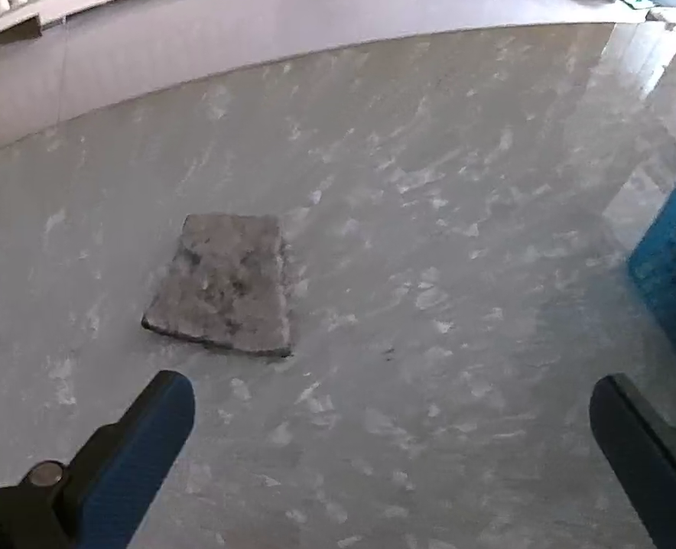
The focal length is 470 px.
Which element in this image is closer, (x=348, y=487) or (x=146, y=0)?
(x=348, y=487)

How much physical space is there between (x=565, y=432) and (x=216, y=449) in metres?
0.197

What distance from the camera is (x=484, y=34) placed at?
43.1 cm

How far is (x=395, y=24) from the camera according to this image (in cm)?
113.7

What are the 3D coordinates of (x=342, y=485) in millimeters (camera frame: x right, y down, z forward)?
(0, 111, 229)

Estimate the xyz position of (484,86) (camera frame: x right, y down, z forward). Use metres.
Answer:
(0.131, -0.171, 0.388)

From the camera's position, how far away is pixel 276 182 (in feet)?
1.061

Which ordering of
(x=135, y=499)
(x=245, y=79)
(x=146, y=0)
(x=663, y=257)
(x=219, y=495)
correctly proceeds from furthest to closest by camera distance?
(x=146, y=0) → (x=245, y=79) → (x=663, y=257) → (x=219, y=495) → (x=135, y=499)

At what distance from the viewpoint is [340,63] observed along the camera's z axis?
39.1 centimetres

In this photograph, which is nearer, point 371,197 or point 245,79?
point 371,197

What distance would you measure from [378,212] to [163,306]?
0.153m

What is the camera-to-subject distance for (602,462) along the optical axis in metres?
0.231

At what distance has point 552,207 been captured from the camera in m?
0.322

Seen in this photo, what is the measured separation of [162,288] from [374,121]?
8.07 inches

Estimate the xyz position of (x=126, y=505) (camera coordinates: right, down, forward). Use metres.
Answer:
(-0.042, 0.045, 0.077)

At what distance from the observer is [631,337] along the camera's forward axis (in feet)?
0.887

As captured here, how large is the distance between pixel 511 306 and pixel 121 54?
1.171 metres

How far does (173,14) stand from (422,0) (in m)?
0.733

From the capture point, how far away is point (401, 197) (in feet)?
1.050

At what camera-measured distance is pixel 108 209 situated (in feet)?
1.006

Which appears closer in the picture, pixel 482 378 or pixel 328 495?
pixel 328 495

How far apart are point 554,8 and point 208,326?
1558 millimetres

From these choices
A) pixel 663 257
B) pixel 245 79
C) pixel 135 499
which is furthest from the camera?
pixel 245 79
